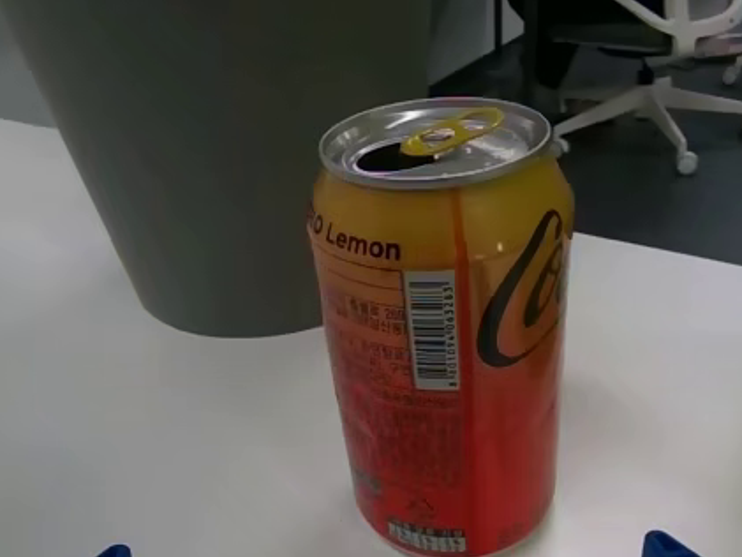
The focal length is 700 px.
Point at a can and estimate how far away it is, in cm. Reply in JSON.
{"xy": [441, 265], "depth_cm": 14.7}
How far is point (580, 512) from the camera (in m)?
0.227
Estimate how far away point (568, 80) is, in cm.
233.5
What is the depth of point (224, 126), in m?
0.267
